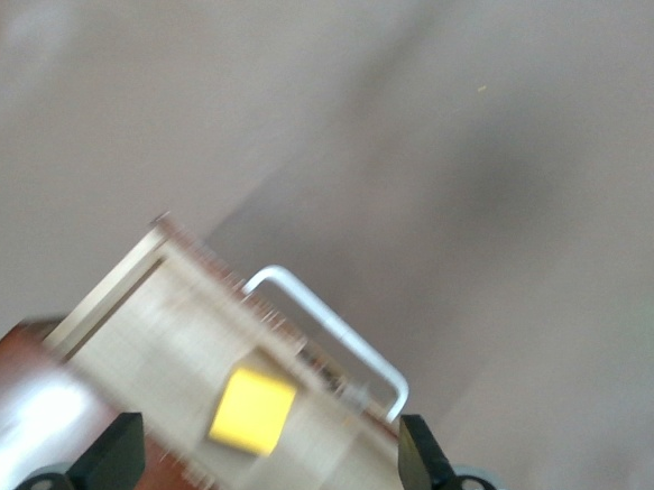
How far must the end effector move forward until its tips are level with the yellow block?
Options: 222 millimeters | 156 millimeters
156 millimeters
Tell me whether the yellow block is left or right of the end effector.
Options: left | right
left
